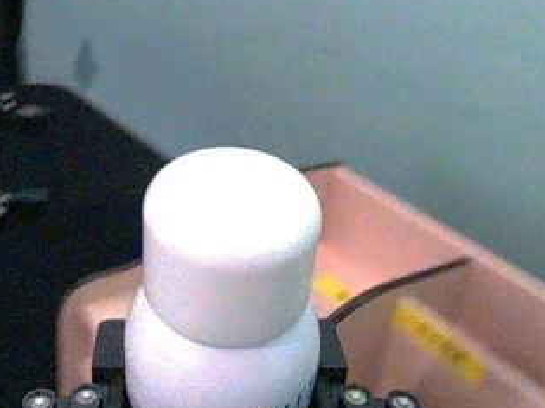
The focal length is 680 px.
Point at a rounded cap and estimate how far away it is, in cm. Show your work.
Location: (232, 220)
Edge pixels: (232, 147), (232, 346)
Span in the image = 346 - 147 = 199 px
Physical span ≈ 3.8 cm
Depth = focal length * physical span / span in the image = 680 * 3.8 / 199 = 13.0 cm
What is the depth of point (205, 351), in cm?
12.6
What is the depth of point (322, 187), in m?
0.432
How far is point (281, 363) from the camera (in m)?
0.128
